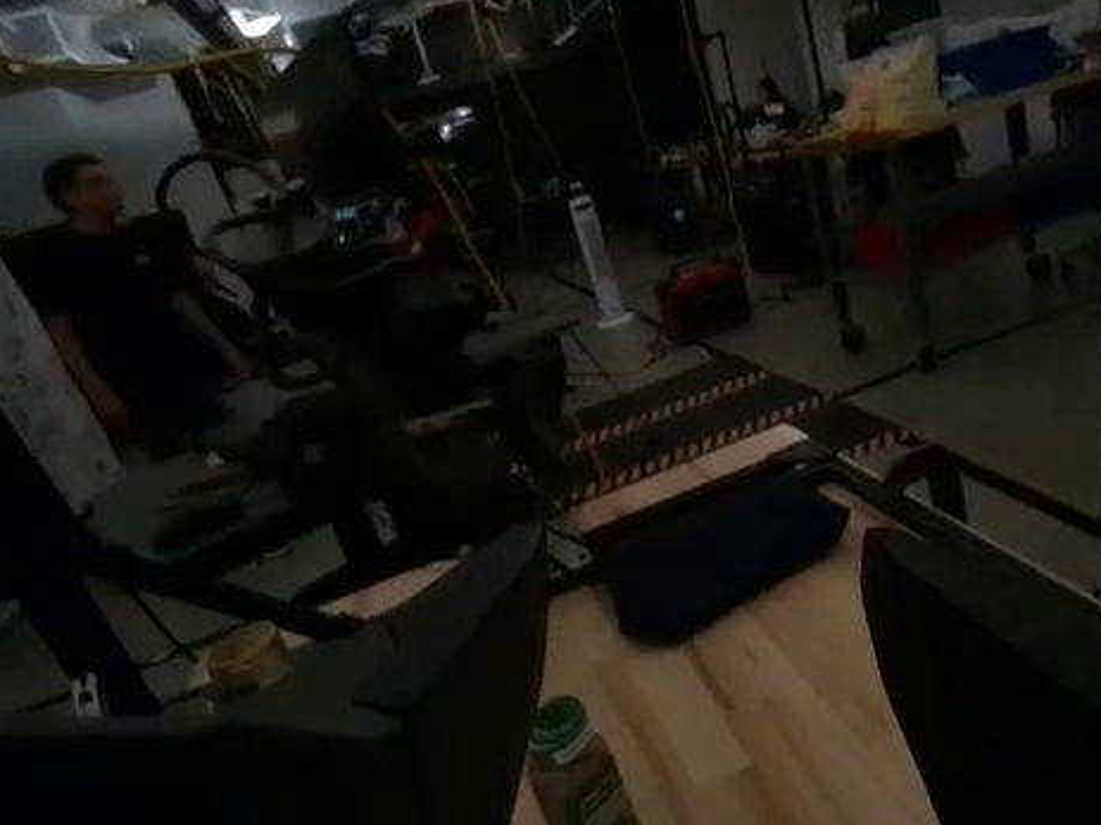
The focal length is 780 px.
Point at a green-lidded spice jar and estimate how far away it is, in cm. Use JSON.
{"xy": [574, 771], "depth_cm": 45.6}
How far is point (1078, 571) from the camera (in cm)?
190.4
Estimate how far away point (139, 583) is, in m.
0.672
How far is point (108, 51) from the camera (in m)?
4.127
